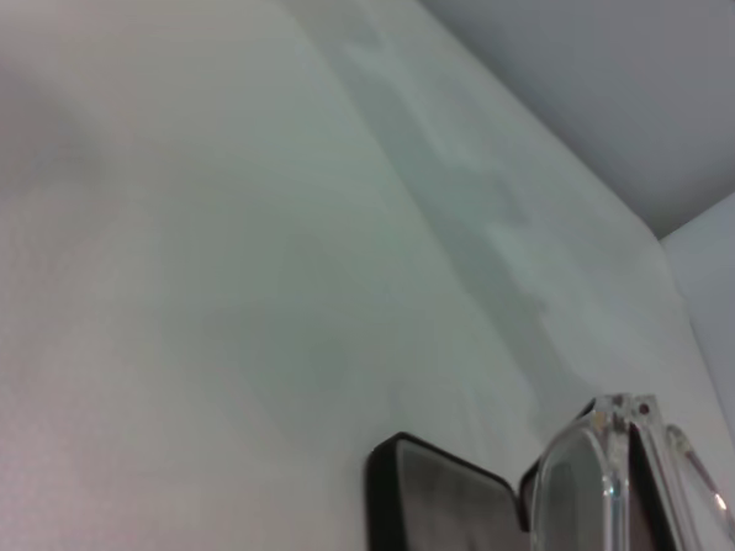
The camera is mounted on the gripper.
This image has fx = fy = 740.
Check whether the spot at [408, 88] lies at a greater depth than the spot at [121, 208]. Yes.
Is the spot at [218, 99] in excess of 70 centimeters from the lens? No.
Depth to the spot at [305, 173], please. 33.5 centimeters.
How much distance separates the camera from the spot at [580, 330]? 46.1 centimeters.
